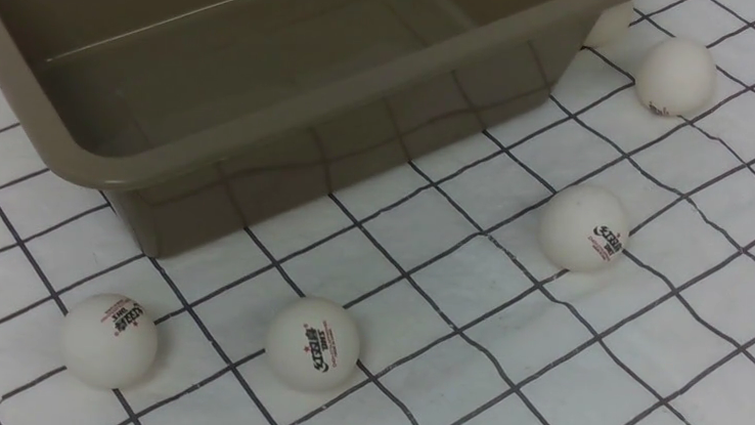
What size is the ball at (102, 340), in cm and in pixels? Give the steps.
Actual size ≈ 3.9 cm
Endpoints: (61, 336), (157, 347)
Size in pixels = √((157 - 61)² + (347 - 336)²) = 97 px
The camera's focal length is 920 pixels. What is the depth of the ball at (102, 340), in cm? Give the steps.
Depth = focal length · actual size / size in pixels = 920 · 3.9 / 97 = 37.0 cm
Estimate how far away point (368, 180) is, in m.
0.478
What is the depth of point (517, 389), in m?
0.402
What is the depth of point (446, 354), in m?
0.413
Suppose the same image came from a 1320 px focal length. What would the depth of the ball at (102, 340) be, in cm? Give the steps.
Depth = focal length · actual size / size in pixels = 1320 · 3.9 / 97 = 53.1 cm
